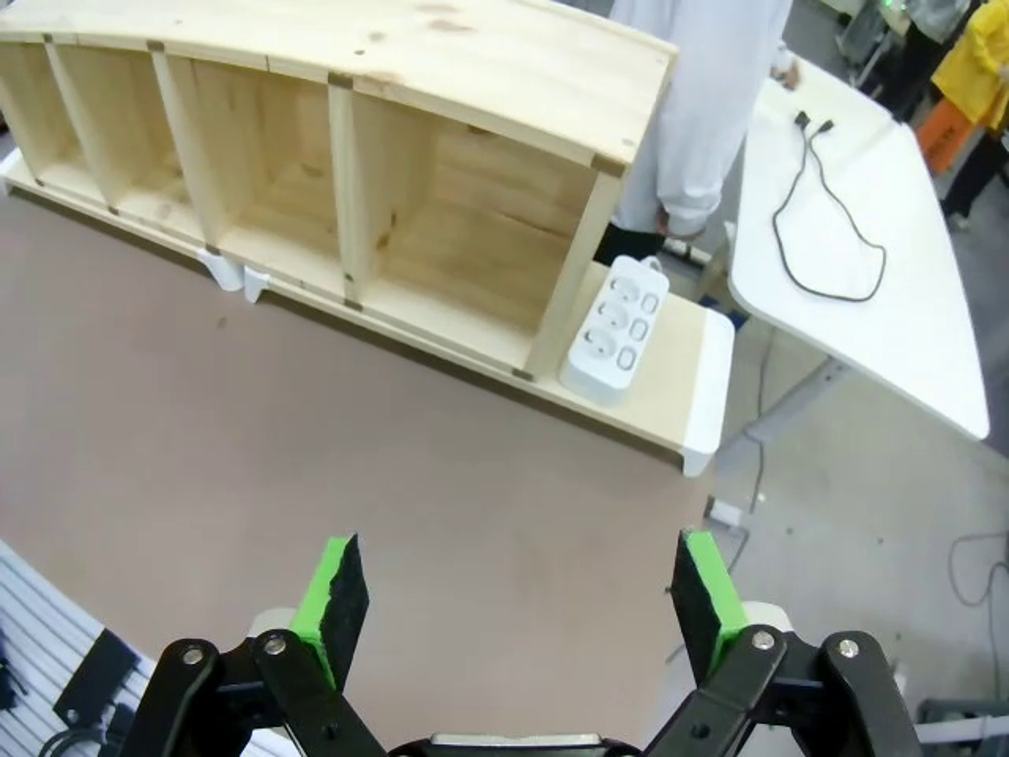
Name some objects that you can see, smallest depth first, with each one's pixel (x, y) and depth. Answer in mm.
wooden shelf: [257, 142], 553 mm
white power strip: [606, 354], 565 mm
wooden shelf: [160, 199], 590 mm
wooden shelf: [658, 406], 591 mm
wooden shelf: [473, 238], 631 mm
white table: [916, 338], 835 mm

